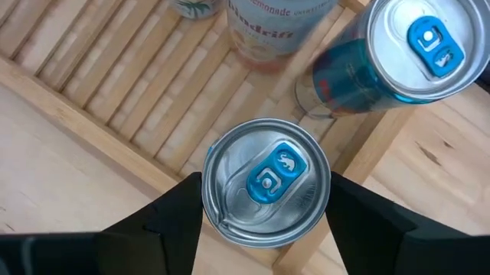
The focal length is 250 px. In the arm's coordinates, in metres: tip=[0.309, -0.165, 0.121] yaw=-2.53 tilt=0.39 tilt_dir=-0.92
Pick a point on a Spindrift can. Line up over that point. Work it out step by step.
Spindrift can: at (266, 173)
Going straight down, the gripper lands at: (266, 181)
Offset right in the image ≈ -0.002 m
Offset up in the image ≈ 0.005 m
Image right, in the arm's axes = (cos(yaw), sin(yaw)) = (cos(-2.53), sin(-2.53)) = (-0.819, -0.574)
Image up, in the arm's axes = (-sin(yaw), cos(yaw)) = (0.574, -0.819)
Move = offset right × image right + offset up × image up = -0.002 × (-0.819, -0.574) + 0.005 × (0.574, -0.819) = (0.005, -0.003) m
Goal = tip + move = (0.309, -0.165) + (0.005, -0.003) = (0.314, -0.168) m
Distance to move = √(0.005² + (-0.003)²) = 0.006 m
Lined up before the move (within 0.02 m)? 0.006 < 0.02, so yes
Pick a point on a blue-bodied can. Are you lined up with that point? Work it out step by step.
Blue-bodied can: at (406, 57)
Going straight down, the gripper lands at: (266, 181)
Offset right in the image ≈ 0.057 m
Offset up in the image ≈ 0.052 m
Image right, in the arm's axes = (cos(yaw), sin(yaw)) = (cos(-2.53), sin(-2.53)) = (-0.819, -0.574)
Image up, in the arm's axes = (-sin(yaw), cos(yaw)) = (0.574, -0.819)
Move = offset right × image right + offset up × image up = 0.057 × (-0.819, -0.574) + 0.052 × (0.574, -0.819) = (-0.017, -0.075) m
Goal = tip + move = (0.309, -0.165) + (-0.017, -0.075) = (0.292, -0.240) m
Distance to move = √((-0.017)² + (-0.075)²) = 0.077 m
Lined up (within 0.02 m)? 0.077 ≥ 0.02, so no
